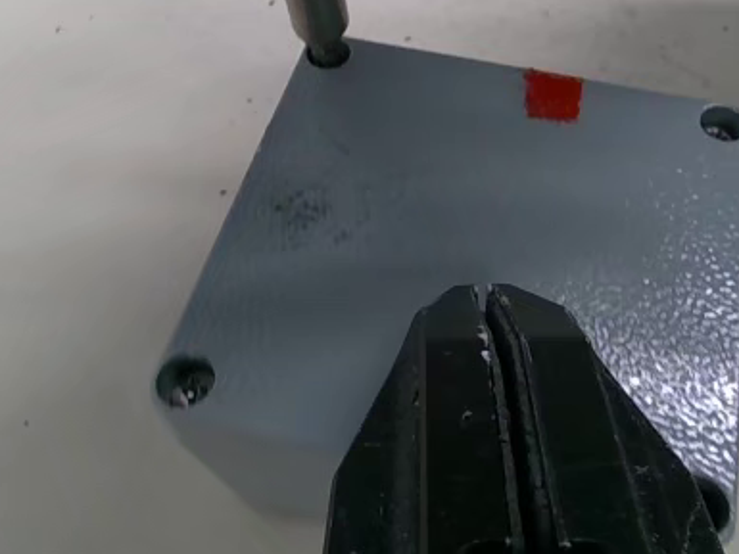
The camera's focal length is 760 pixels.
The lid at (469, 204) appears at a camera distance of 11 cm.
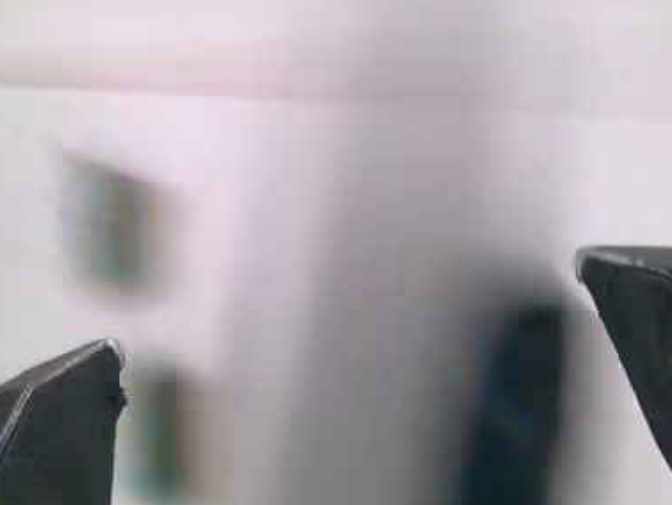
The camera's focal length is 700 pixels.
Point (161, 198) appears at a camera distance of 24 cm.
